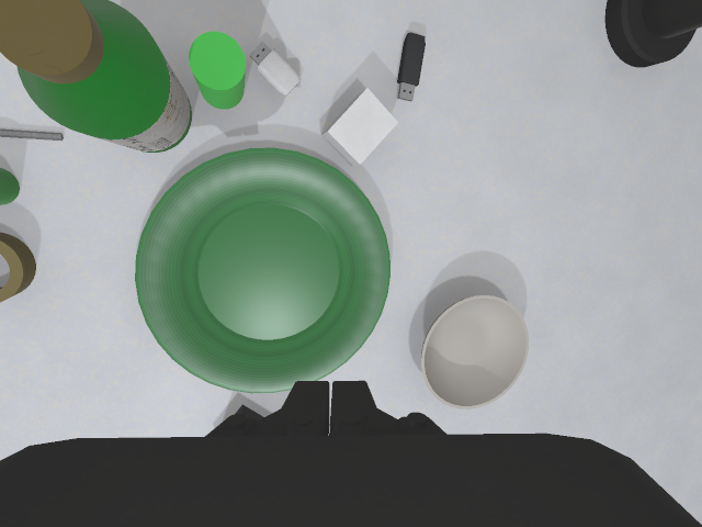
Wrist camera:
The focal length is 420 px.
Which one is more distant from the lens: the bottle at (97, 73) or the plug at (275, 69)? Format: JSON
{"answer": "plug"}
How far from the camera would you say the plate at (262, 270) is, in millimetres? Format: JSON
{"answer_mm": 336}
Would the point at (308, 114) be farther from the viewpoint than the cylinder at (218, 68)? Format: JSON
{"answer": true}
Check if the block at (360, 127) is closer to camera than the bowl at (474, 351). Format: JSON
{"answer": true}
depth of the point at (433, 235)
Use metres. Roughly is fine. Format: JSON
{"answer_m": 0.37}
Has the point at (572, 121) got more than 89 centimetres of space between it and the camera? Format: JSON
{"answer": false}
